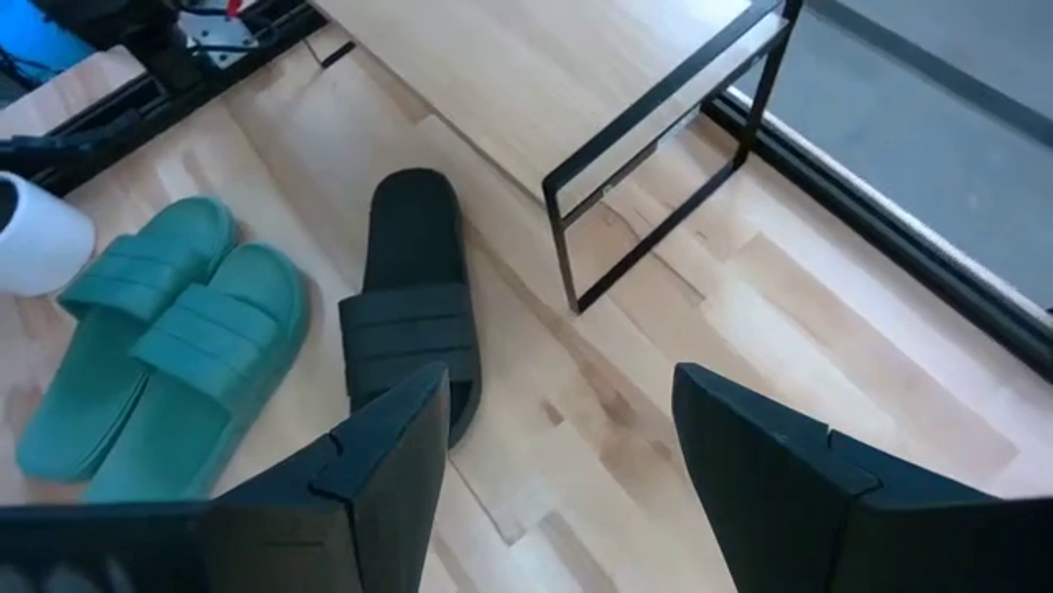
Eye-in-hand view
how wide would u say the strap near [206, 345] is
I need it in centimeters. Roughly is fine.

9 centimeters or so.

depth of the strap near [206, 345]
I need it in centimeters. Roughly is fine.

Somewhere near 41 centimeters.

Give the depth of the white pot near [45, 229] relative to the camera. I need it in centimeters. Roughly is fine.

Approximately 49 centimeters.

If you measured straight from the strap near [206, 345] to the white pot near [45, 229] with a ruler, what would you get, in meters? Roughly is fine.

Around 0.24 meters.

